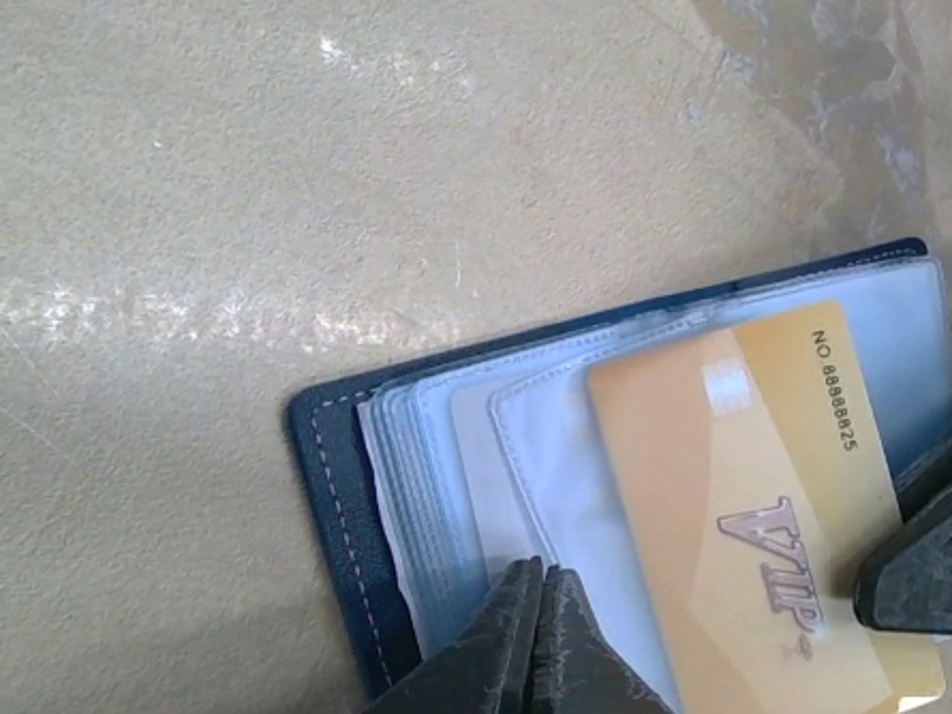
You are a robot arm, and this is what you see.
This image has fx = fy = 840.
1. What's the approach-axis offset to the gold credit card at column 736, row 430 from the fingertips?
31mm
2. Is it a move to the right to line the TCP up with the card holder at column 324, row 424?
No
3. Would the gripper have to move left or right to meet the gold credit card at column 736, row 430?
Right
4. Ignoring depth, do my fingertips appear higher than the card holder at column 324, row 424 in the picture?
No
